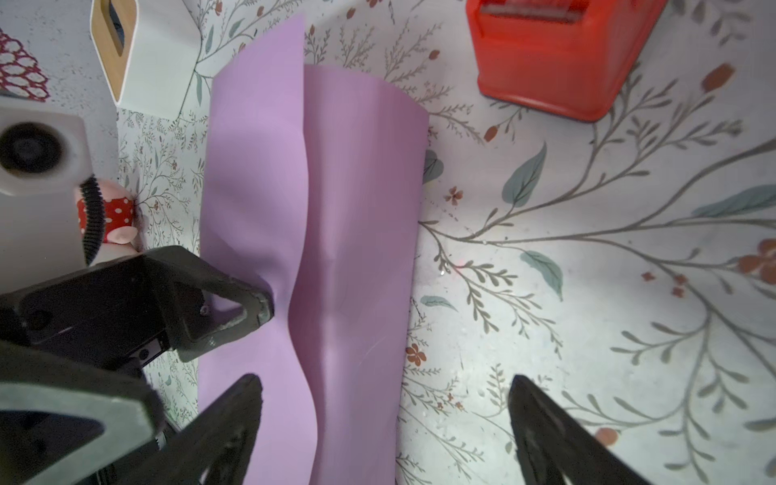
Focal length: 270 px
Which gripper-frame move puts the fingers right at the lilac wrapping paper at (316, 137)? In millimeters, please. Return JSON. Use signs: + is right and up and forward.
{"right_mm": -31, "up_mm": 72, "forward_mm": 61}
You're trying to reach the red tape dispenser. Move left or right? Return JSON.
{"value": "right"}
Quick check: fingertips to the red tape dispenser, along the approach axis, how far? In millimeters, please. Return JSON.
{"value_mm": 46}
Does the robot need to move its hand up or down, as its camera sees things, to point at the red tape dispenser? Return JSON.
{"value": "up"}
